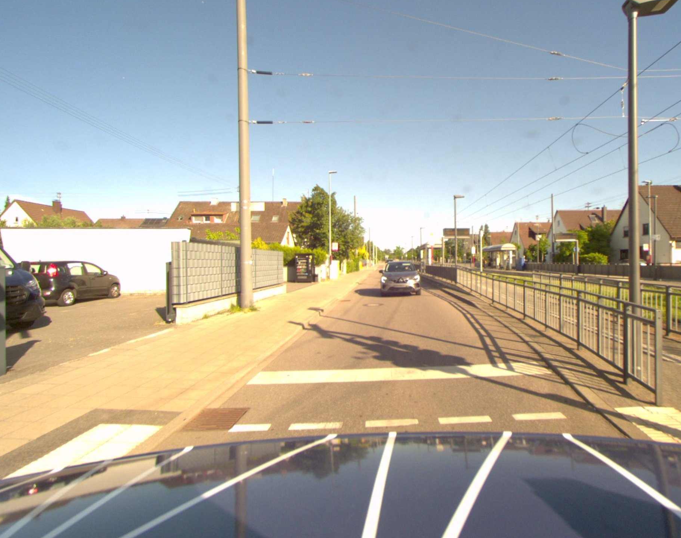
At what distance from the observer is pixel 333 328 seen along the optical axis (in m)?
8.90

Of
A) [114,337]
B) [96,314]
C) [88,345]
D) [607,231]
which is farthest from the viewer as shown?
[607,231]

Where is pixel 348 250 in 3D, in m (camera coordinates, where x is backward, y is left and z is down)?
(-41.61, -1.32, -2.23)

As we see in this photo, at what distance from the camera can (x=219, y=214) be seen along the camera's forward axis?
5055 centimetres

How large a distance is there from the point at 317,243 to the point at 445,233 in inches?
755

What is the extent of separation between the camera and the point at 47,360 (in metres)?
6.36

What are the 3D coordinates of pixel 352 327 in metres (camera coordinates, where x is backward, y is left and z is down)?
(-8.88, -0.38, 1.51)

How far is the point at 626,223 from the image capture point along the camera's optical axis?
119ft

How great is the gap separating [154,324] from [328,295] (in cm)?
830

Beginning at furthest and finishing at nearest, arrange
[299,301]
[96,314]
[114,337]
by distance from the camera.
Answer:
[299,301]
[96,314]
[114,337]

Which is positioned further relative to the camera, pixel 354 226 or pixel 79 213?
pixel 79 213

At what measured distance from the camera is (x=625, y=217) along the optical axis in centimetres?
3630

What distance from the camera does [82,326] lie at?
9.61 m

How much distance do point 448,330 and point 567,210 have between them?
57.2 m

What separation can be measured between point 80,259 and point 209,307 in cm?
1042

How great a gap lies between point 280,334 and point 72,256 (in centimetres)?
1314

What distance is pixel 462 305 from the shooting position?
11.4 metres

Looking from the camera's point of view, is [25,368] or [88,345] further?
[88,345]

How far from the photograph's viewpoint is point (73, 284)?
1301 centimetres

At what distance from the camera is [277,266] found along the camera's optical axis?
15076 millimetres

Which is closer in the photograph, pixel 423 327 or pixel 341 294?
pixel 423 327

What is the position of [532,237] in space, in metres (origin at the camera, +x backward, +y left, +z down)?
(-66.77, -41.19, -6.64)

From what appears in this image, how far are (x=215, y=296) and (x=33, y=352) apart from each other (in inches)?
141
